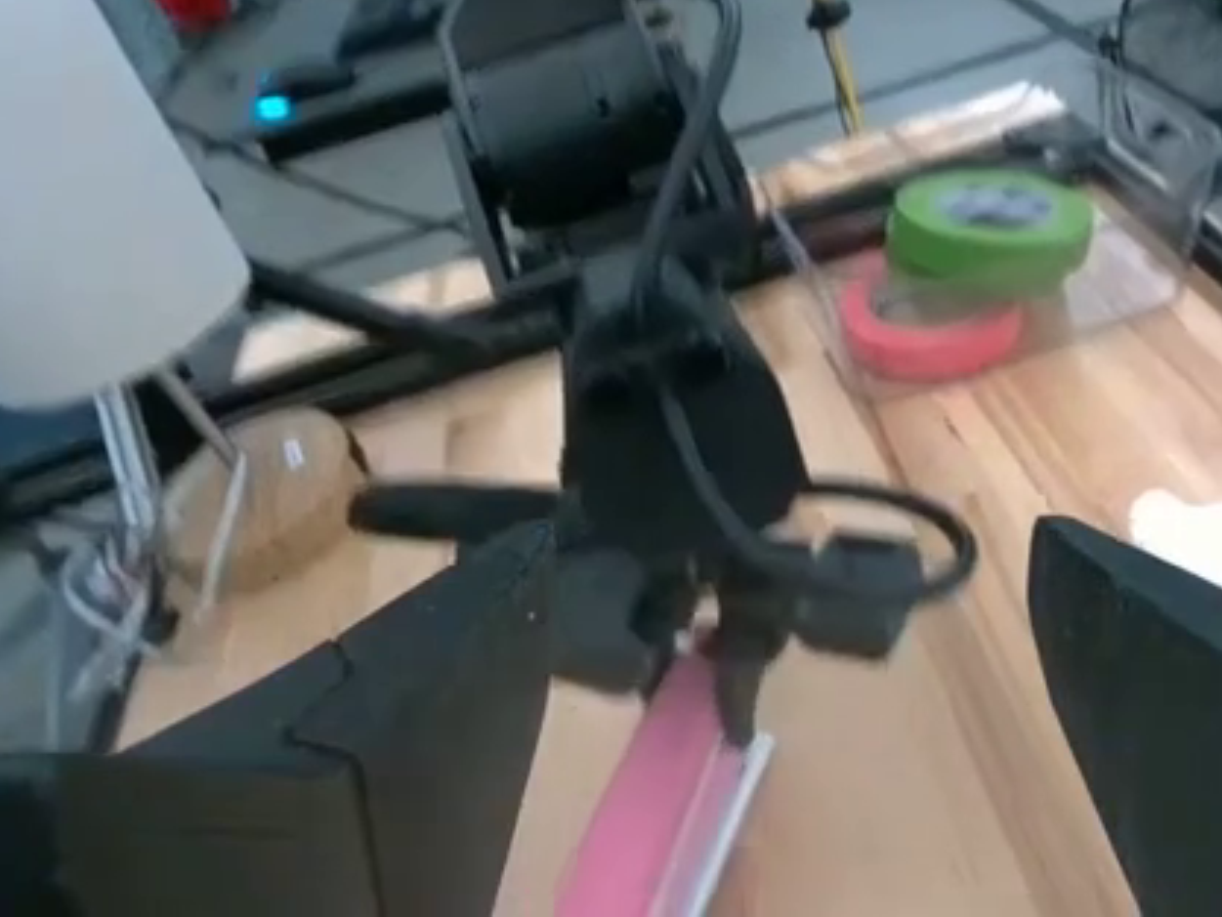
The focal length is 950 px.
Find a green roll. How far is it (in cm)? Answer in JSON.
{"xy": [989, 227], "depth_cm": 57.8}
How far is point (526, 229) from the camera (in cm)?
29.9
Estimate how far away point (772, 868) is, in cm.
40.3
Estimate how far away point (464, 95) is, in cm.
28.7
